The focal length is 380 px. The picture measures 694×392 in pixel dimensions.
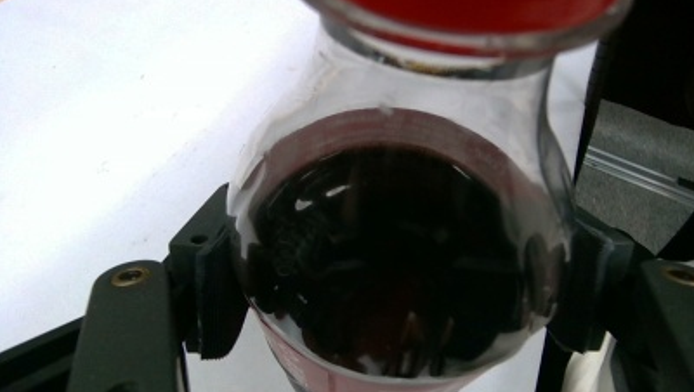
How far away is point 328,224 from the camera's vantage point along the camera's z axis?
0.069m

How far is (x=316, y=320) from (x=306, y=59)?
0.282 m

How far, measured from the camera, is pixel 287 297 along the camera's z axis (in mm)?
71

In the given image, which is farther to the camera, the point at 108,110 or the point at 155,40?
the point at 155,40

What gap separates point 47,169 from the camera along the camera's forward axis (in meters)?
0.241

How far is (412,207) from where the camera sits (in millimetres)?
66

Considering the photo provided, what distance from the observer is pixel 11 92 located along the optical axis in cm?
27.7

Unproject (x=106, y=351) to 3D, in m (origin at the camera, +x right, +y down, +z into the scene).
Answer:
(-0.035, 0.023, 0.055)

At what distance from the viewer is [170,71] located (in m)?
0.299

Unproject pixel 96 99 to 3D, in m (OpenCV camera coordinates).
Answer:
(-0.183, -0.070, 0.277)

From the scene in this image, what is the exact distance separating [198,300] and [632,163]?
1.110 metres

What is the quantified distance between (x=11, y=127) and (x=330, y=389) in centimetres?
29.8

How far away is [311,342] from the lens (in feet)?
0.234

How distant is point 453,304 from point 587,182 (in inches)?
38.05

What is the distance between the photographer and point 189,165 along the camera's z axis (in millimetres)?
247

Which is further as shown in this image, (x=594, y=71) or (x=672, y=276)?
(x=594, y=71)

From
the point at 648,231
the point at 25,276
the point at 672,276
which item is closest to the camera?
the point at 672,276

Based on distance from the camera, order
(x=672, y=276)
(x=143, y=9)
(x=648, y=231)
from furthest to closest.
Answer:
(x=648, y=231), (x=143, y=9), (x=672, y=276)

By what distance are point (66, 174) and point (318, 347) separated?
0.799ft

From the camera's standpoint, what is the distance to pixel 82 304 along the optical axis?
194 mm

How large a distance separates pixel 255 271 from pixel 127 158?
21.8 cm

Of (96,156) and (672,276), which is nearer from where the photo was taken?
(672,276)

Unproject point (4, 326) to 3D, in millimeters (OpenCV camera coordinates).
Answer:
(-167, 64, 186)
